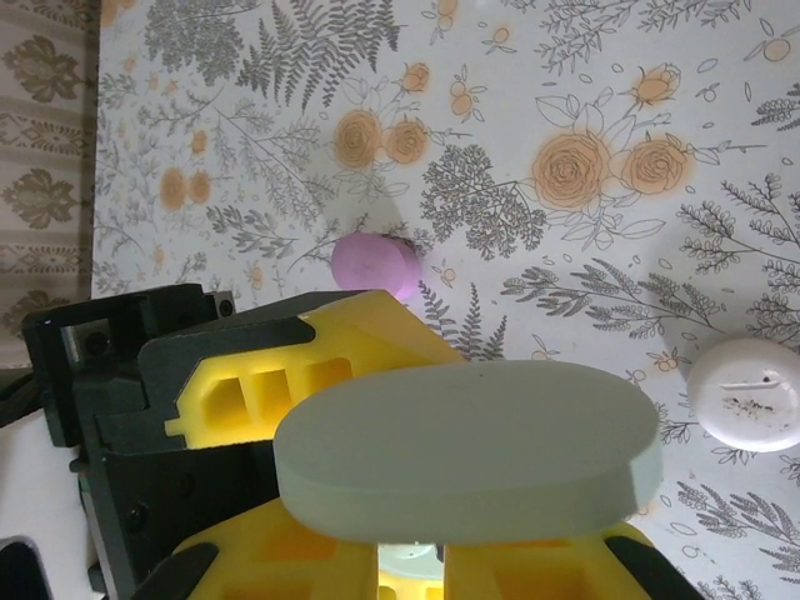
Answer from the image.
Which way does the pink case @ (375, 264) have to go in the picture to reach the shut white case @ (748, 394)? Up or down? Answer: down
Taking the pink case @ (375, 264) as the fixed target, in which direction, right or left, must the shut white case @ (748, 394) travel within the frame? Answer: left
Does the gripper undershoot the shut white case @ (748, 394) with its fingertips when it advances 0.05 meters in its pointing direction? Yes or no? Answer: yes
